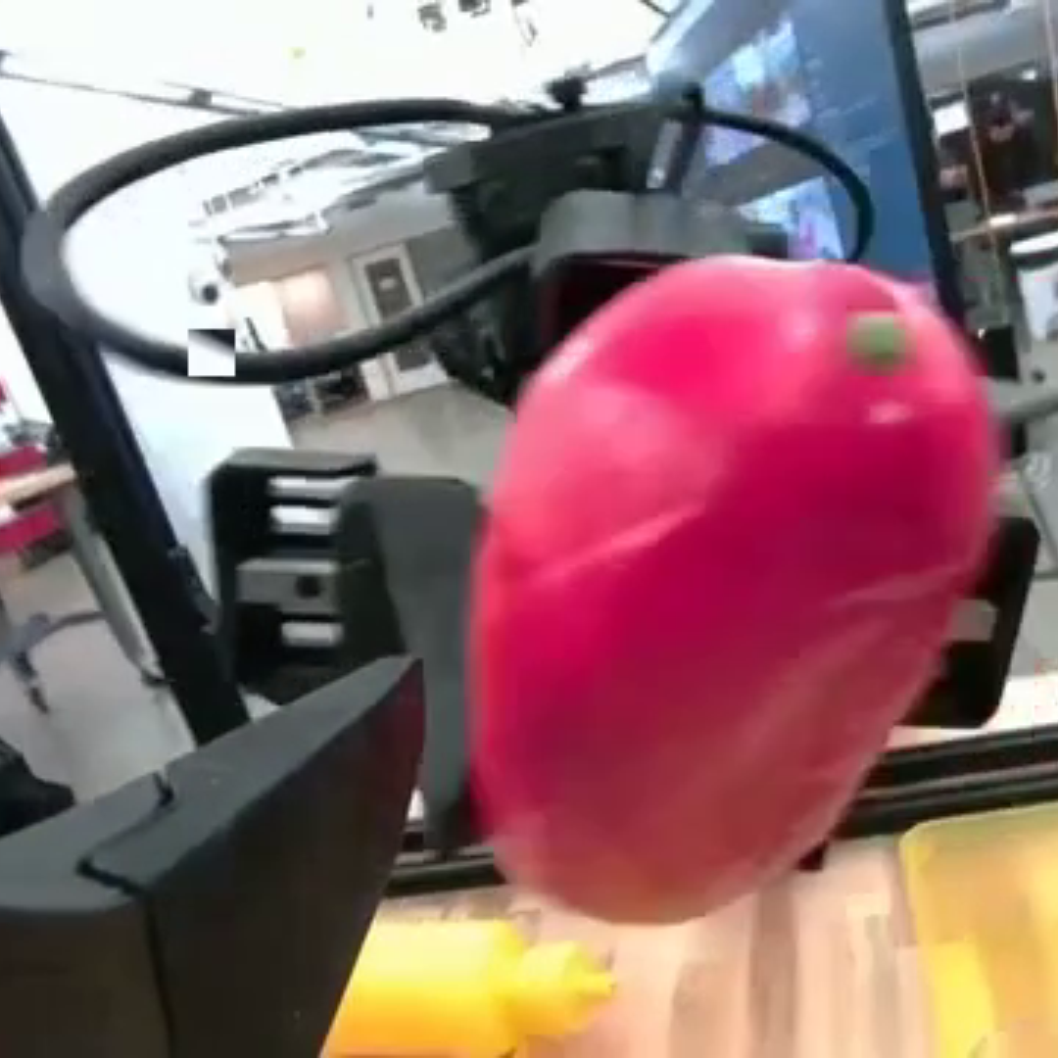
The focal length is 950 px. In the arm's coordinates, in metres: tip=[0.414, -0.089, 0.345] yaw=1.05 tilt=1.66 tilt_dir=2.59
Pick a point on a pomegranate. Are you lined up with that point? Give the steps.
Pomegranate: at (739, 530)
Spot straight below the gripper: (751, 694)
Gap right in the image ≈ 0.003 m
Gap up in the image ≈ -0.012 m (as if seen from straight overhead; perspective puts the point's pixel above the landing spot)
Image right, in the arm's axes = (cos(yaw), sin(yaw)) = (cos(1.05), sin(1.05)) = (0.498, 0.867)
Image up, in the arm's axes = (-sin(yaw), cos(yaw)) = (-0.867, 0.498)
Move = gap right × image right + gap up × image up = 0.003 × (0.498, 0.867) + (-0.012) × (-0.867, 0.498) = (0.012, -0.003) m
Goal = tip + move = (0.414, -0.089) + (0.012, -0.003) = (0.426, -0.092) m
Length of the move = √(0.012² + (-0.003)²) = 0.012 m
Lined up (within 0.02 m)? 0.012 < 0.02, so yes
